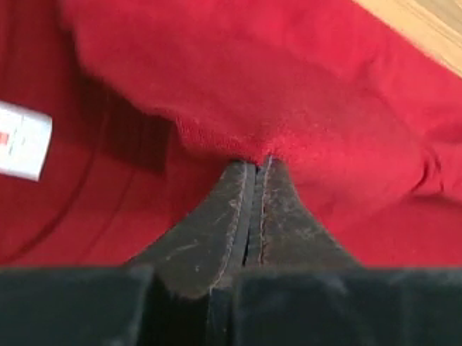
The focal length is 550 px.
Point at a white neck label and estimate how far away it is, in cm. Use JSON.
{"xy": [13, 138], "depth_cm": 23.0}
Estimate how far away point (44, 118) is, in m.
0.237
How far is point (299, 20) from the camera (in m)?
0.313
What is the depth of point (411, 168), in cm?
34.9
